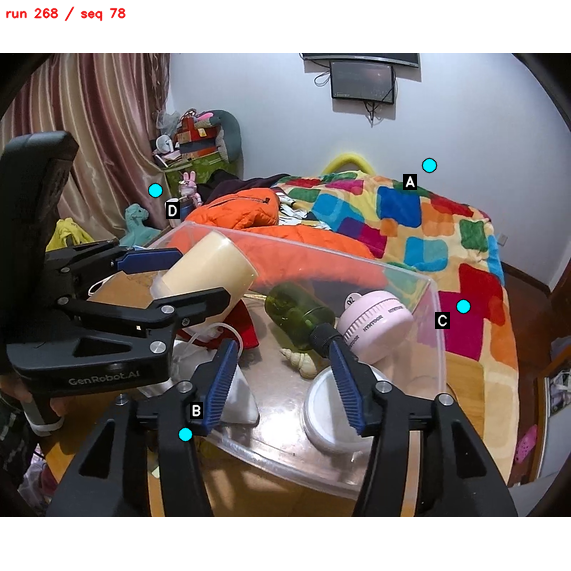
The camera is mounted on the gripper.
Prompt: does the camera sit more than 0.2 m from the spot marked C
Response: Yes

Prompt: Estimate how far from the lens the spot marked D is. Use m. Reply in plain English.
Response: Somewhere near 1.471 m.

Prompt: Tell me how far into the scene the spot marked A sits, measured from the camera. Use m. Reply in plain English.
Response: Depth: 1.029 m.

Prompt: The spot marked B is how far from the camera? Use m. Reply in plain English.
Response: That's 0.052 m.

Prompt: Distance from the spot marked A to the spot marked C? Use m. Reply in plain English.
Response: Close to 1.250 m.

